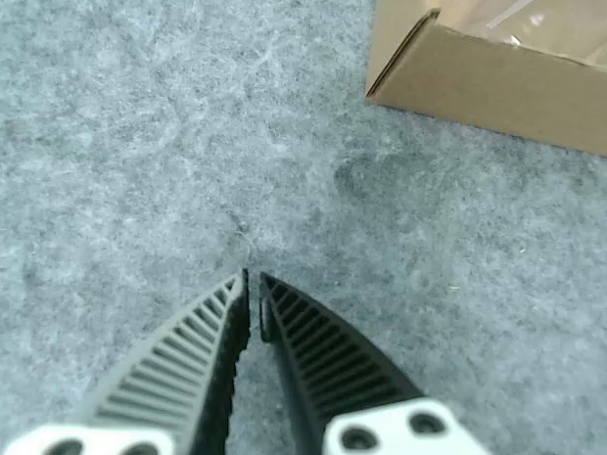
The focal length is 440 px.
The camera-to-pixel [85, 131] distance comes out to 5.8 in.
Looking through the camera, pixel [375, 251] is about 5.9 in away.
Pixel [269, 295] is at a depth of 4.7 in.
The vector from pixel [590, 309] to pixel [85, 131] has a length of 7.2 in.
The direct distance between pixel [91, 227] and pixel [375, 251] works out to 3.7 in.
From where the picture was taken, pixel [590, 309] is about 6.2 in away.
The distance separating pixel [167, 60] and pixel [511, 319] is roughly 5.9 in.
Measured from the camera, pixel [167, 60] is 6.1 in away.
